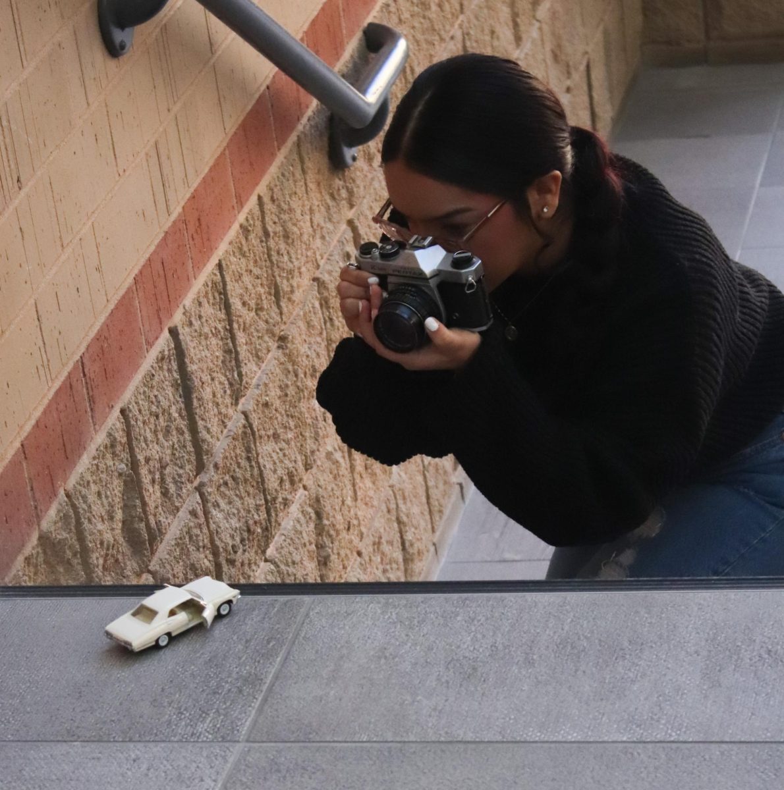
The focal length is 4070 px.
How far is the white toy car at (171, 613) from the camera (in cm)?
416.8
